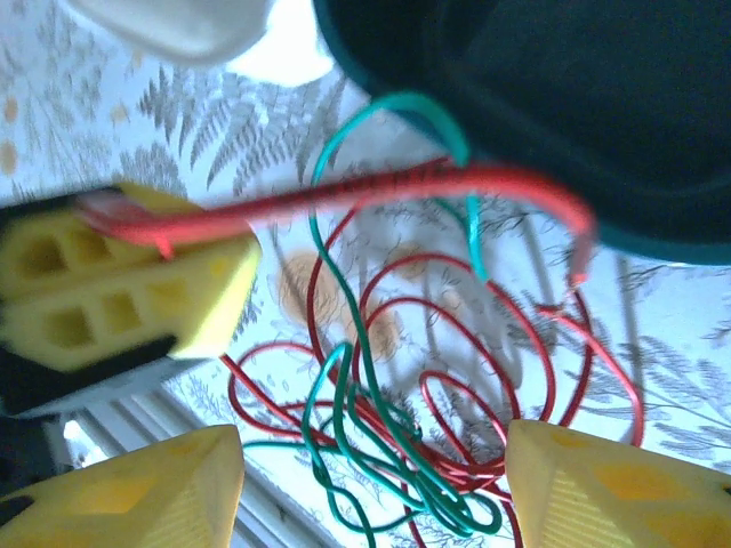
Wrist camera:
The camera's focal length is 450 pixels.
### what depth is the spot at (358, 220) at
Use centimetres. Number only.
21.0

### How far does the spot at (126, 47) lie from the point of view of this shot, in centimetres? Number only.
28.2

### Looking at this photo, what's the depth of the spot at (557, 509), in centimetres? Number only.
7.0

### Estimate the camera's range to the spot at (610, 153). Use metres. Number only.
0.156

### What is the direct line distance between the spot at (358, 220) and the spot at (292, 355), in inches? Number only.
3.2

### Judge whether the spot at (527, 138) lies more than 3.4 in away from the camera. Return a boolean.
True

